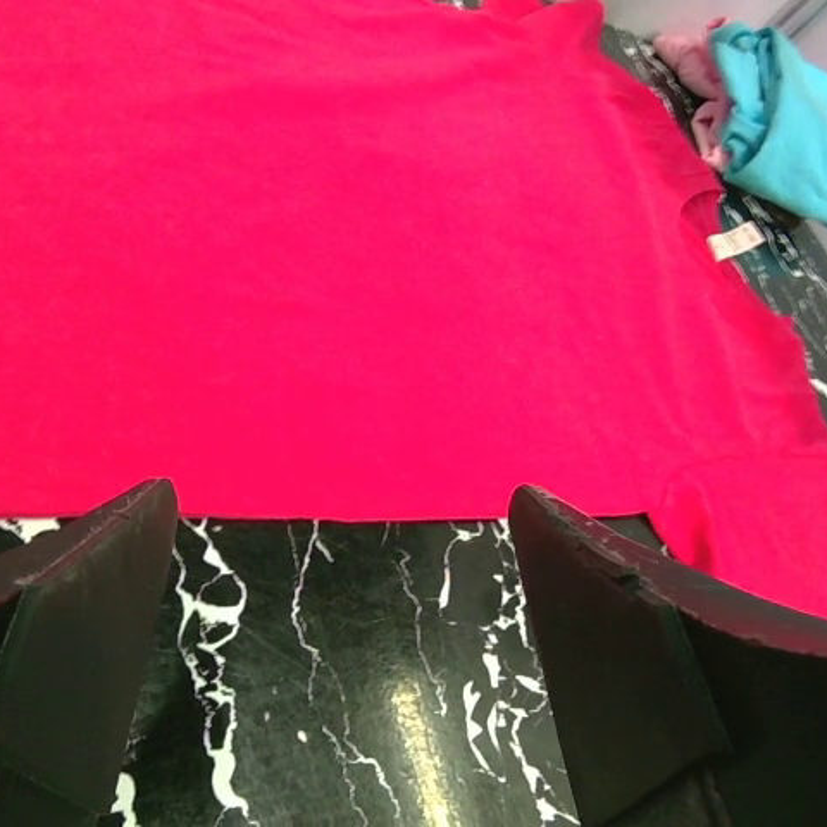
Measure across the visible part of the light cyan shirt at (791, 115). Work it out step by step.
Physical size: about 19.0 cm
Endpoints: (784, 36), (800, 216)
Size in the image = sqrt((800 - 784)^2 + (216 - 36)^2) = 181 px
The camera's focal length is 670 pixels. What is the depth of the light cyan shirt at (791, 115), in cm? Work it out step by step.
Distance from the camera = focal length * physical size / size in the image = 670 * 19.0 / 181 = 70.3 cm
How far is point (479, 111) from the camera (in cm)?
51.1
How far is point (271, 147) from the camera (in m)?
0.384
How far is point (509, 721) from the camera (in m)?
0.283
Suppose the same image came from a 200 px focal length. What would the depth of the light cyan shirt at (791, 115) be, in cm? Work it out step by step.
Distance from the camera = focal length * physical size / size in the image = 200 * 19.0 / 181 = 21.0 cm
